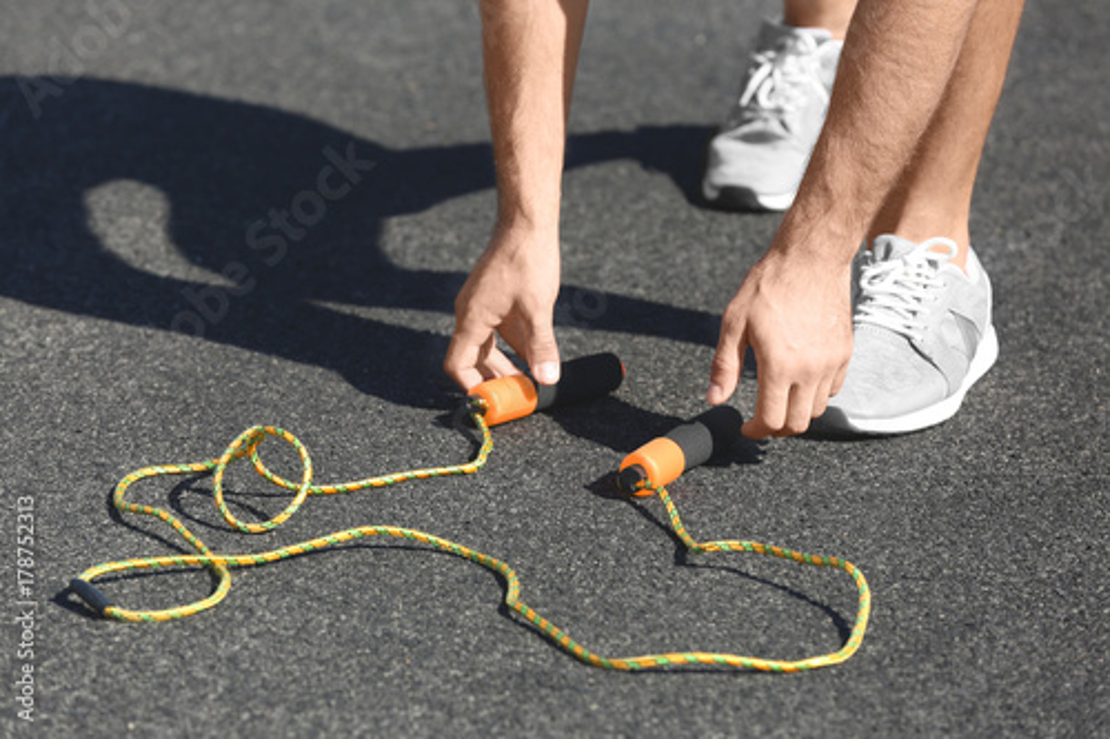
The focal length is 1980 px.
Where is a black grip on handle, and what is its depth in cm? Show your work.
Pixel: (580, 380)
Edge pixels: (536, 400), (622, 365)
Span in pixels = sqrt((622 - 536)^2 + (400 - 365)^2) = 93 px
Actual span: about 8.5 cm
Depth = focal length * actual span / span in pixels = 1980 * 8.5 / 93 = 181.0 cm
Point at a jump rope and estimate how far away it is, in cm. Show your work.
Pixel: (482, 413)
Edge pixels: (116, 507), (862, 573)
Span in pixels = sqrt((862 - 116)^2 + (573 - 507)^2) = 749 px
Actual span: about 65.0 cm
Depth = focal length * actual span / span in pixels = 1980 * 65.0 / 749 = 171.8 cm
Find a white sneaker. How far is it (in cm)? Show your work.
Pixel: (913, 338)
Edge pixels: (878, 433), (951, 240)
Span in pixels = sqrt((951 - 878)^2 + (433 - 240)^2) = 206 px
Actual span: about 19.0 cm
Depth = focal length * actual span / span in pixels = 1980 * 19.0 / 206 = 182.6 cm
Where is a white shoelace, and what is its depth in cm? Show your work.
Pixel: (904, 289)
Edge pixels: (869, 322), (951, 240)
Span in pixels = sqrt((951 - 869)^2 + (322 - 240)^2) = 116 px
Actual span: about 10.8 cm
Depth = focal length * actual span / span in pixels = 1980 * 10.8 / 116 = 184.3 cm
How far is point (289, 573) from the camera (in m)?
1.592
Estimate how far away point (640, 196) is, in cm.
226.3
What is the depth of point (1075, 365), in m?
1.921
